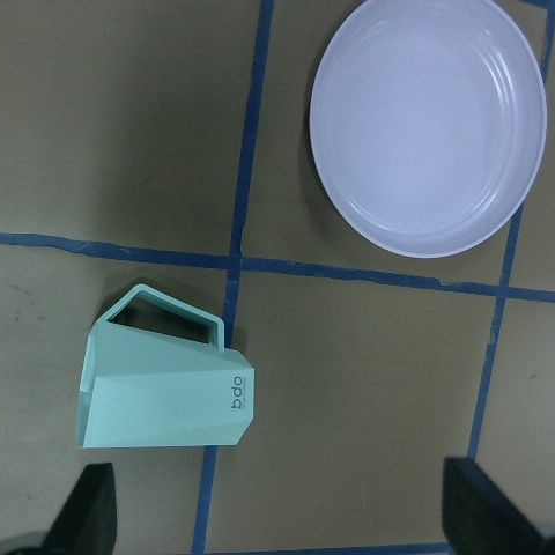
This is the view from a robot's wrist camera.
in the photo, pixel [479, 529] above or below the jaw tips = below
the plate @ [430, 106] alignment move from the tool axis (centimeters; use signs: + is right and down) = (+14, -16)
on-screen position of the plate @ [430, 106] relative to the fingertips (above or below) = above
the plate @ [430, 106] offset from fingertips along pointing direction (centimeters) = 28
